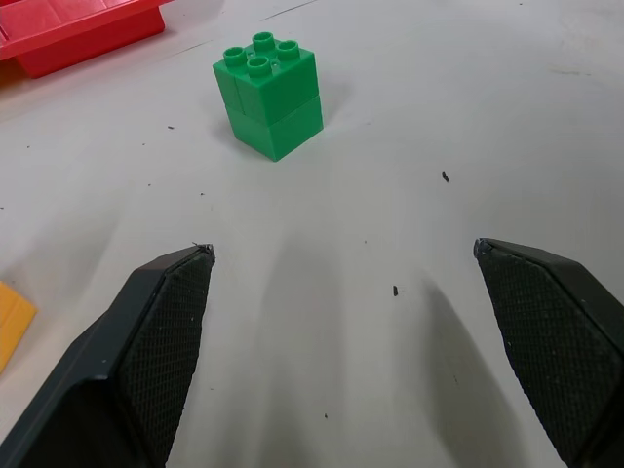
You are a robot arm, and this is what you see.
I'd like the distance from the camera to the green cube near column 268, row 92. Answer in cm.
14.9 centimeters.

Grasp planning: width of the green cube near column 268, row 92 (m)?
0.043 meters.

